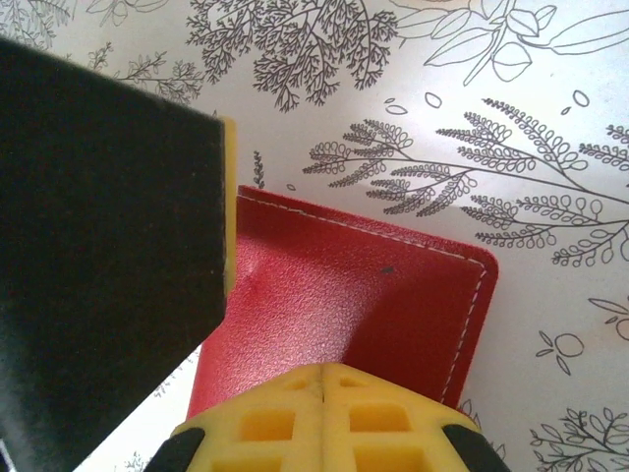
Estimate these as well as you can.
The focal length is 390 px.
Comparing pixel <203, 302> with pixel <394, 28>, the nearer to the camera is pixel <203, 302>.
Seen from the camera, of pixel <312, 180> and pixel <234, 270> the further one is pixel <312, 180>.
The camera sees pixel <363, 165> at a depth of 11 centimeters.
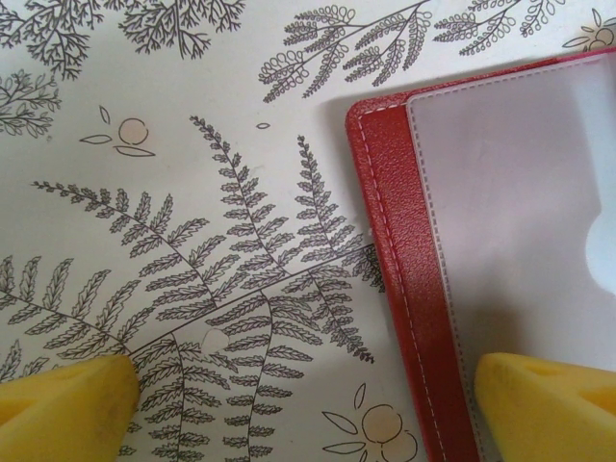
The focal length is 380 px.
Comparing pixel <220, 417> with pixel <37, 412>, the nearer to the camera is pixel <37, 412>.
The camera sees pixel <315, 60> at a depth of 10 centimeters.
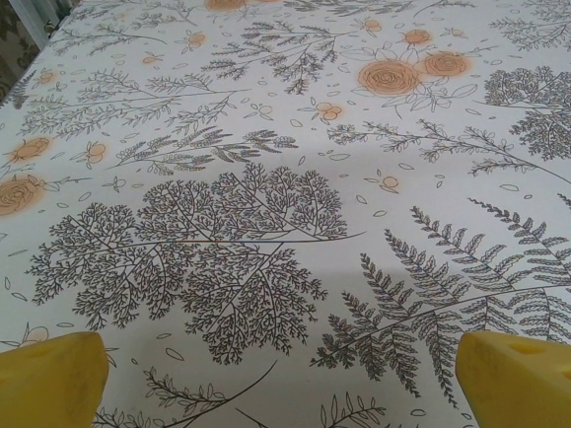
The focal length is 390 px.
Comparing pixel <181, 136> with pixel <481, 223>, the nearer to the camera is pixel <481, 223>.
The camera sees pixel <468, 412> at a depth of 14 centimeters.
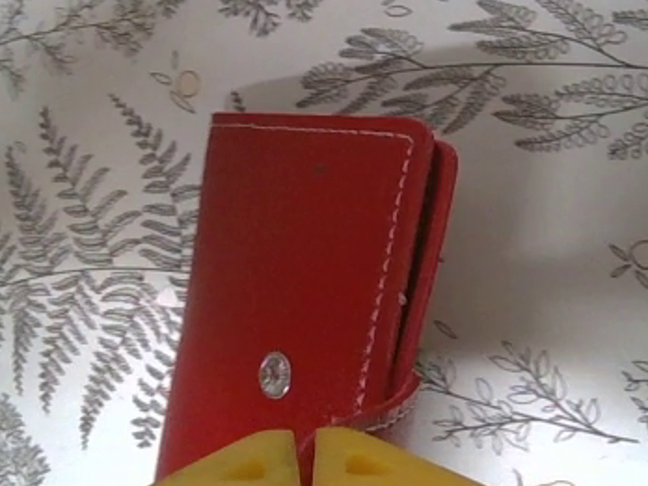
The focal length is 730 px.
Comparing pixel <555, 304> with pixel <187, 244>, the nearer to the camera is pixel <555, 304>.
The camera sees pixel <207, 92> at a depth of 19 centimeters.
